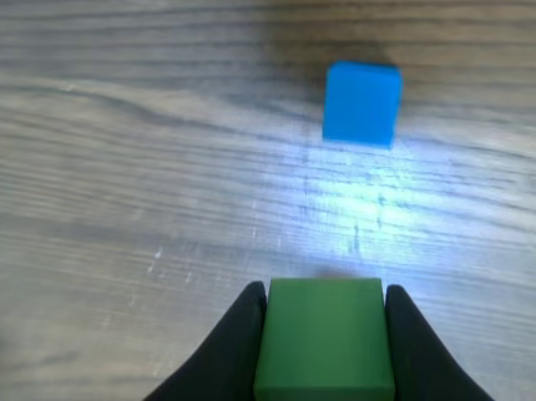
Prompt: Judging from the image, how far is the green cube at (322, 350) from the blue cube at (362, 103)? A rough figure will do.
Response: 10cm

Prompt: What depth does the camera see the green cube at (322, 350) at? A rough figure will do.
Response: 8cm

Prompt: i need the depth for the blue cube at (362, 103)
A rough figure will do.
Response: 15cm

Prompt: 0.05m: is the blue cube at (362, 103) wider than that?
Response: nope

